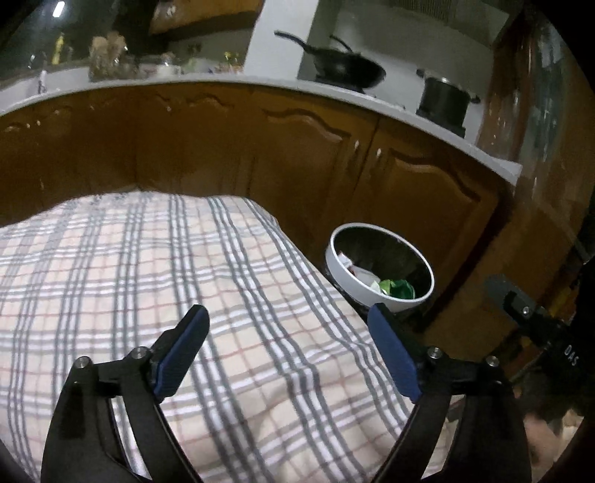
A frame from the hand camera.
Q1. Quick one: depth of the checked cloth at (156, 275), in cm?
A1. About 25.1 cm from the camera.

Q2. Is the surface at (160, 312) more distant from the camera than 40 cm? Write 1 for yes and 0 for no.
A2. 0

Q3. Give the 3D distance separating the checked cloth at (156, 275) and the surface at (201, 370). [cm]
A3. 13.5 cm

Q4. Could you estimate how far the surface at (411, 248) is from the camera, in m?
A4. The depth is 0.405 m.

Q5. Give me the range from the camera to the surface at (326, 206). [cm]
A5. The surface at (326, 206) sits about 75.3 cm away.

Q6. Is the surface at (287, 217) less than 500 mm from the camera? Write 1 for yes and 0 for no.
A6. 0

